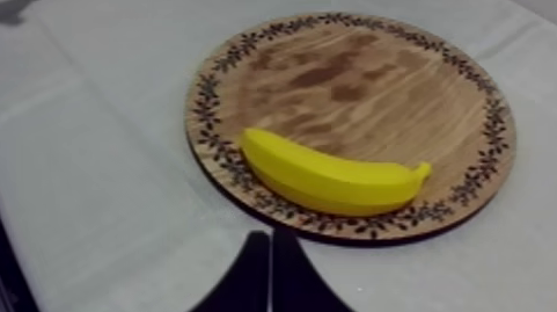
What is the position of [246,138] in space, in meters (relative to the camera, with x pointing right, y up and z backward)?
(-0.024, 0.013, -0.335)

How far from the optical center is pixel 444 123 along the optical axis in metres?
0.38

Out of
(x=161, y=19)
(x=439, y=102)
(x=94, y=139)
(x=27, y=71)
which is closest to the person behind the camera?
(x=94, y=139)

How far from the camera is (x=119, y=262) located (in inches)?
11.51

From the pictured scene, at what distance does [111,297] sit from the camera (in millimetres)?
275

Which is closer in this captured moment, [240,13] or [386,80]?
[386,80]

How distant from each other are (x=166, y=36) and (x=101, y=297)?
0.31 meters

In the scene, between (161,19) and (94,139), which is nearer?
(94,139)

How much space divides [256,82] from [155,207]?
0.16 metres

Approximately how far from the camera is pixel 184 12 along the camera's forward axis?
518mm

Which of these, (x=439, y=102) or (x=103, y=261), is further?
(x=439, y=102)

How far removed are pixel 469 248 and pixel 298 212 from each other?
129 mm

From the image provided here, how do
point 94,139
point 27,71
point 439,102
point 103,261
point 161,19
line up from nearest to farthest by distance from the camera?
point 103,261 < point 94,139 < point 439,102 < point 27,71 < point 161,19

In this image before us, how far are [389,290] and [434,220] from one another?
6.1 cm

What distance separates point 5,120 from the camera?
389mm

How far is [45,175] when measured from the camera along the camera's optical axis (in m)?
0.34

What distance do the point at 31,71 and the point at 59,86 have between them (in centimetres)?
5.7

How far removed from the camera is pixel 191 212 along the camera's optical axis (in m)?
0.32

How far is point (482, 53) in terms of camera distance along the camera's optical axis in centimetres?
47.0

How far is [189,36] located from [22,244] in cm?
28.7

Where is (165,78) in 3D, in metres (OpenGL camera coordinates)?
(-0.112, 0.076, -0.431)

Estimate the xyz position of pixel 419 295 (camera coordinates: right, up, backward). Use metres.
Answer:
(0.093, -0.093, -0.279)

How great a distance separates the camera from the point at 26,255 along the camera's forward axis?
0.954 ft
